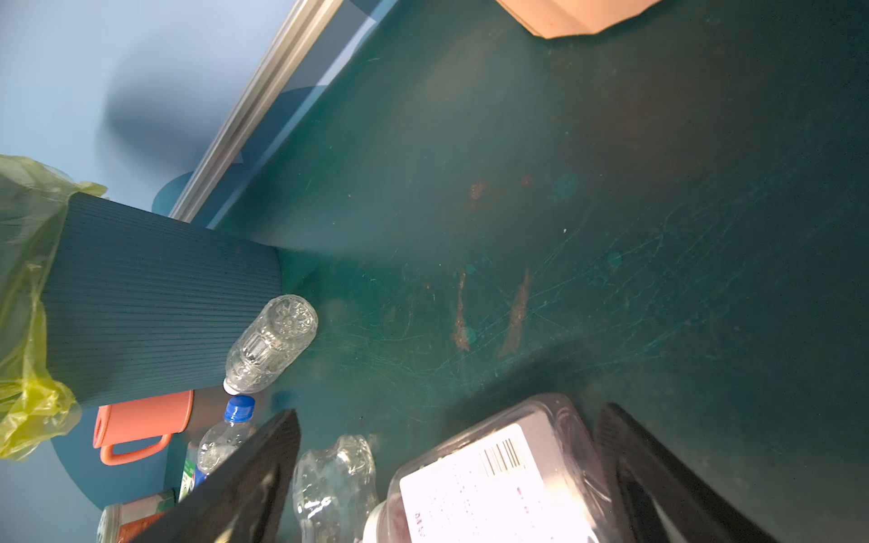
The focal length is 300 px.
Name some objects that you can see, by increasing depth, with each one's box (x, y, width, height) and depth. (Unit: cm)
1. clear plastic bottle: [363, 394, 251, 149]; 14.2 cm
2. clear plastic bottle: [292, 435, 86, 108]; 22.1 cm
3. blue trash bin: [42, 194, 239, 214]; 31.0 cm
4. clear plastic bottle: [224, 295, 94, 100]; 32.6 cm
5. clear jar: [96, 490, 79, 53]; 49.7 cm
6. orange mug: [93, 391, 100, 75]; 55.7 cm

